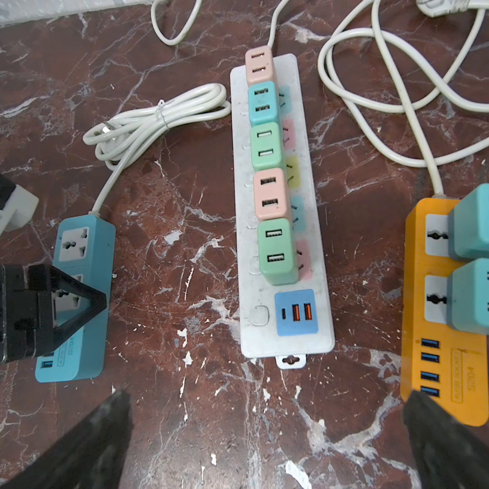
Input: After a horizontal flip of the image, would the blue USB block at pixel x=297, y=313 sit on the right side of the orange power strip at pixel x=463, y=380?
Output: yes
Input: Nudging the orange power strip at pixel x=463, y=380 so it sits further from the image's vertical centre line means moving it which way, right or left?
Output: right
